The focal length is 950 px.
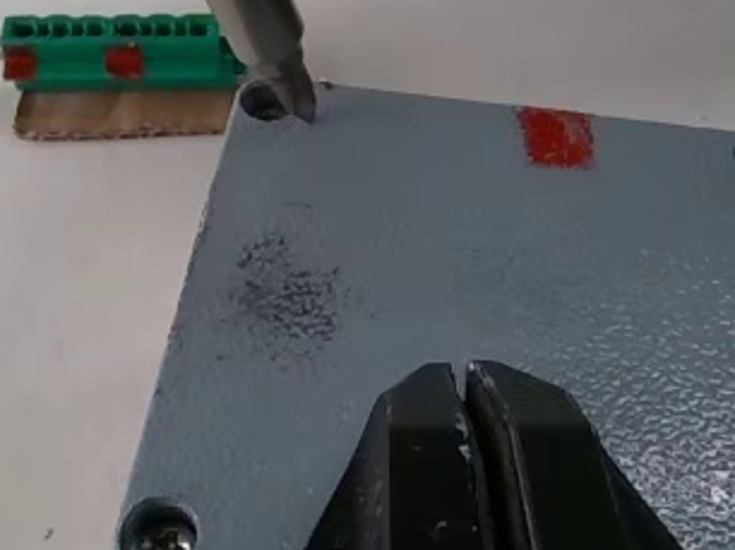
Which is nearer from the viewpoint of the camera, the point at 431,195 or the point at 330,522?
the point at 330,522

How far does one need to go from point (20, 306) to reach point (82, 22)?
6.0 cm

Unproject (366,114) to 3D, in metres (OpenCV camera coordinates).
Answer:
(0.000, -0.022, 0.130)

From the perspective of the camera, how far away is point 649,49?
8.78 inches

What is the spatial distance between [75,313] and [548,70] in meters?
0.12

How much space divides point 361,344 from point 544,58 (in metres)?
0.13

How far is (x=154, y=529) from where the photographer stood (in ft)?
0.32

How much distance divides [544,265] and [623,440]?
2.4 cm

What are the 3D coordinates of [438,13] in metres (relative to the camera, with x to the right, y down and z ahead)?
(0.017, -0.061, 0.225)

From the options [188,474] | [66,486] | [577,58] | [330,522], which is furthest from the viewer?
[577,58]

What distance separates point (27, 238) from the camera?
0.18 m

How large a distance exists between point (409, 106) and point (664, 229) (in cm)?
3.8

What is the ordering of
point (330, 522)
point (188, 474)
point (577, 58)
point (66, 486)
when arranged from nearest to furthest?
point (330, 522) < point (188, 474) < point (66, 486) < point (577, 58)

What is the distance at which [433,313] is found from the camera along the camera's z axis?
10.9 cm

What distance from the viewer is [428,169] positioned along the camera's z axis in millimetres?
127

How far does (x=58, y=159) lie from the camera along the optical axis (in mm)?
194

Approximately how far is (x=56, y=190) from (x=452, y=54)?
92 millimetres

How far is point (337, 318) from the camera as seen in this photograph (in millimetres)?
112

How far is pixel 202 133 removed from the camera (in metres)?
0.20

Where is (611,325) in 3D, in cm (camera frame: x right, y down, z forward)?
(2.8, 0.6, 11.0)

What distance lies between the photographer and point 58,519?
5.86 inches

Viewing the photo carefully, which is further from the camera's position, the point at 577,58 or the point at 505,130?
the point at 577,58
